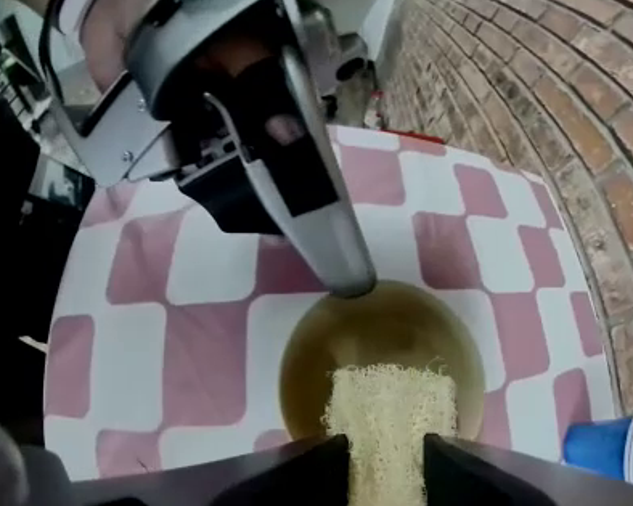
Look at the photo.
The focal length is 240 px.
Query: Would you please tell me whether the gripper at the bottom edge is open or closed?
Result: It is closed around an object it is holding.
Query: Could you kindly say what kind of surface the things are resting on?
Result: They are on a table covered with a pink and white checkered cloth.
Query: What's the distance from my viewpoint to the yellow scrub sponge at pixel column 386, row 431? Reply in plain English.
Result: Depth: 8.6 cm.
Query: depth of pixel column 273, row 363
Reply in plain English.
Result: It's 16.3 cm away.
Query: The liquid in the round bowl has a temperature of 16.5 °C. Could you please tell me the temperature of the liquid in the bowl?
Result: 16.5 °C
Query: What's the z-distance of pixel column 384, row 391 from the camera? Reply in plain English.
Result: About 9.9 cm from the camera.
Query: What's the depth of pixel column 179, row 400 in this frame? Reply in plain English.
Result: It's 15.1 cm away.
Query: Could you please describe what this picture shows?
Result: A gripper holds a pale yellow, fibrous block over a round bowl on a checkered tablecloth, with another mechanical device reaching in from above and a brick surface to the right.
